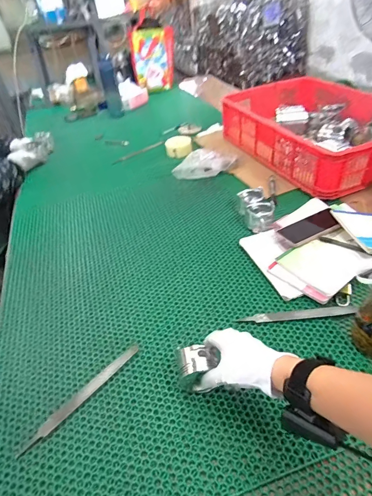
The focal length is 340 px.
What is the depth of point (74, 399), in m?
0.566
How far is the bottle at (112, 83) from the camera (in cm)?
160.7
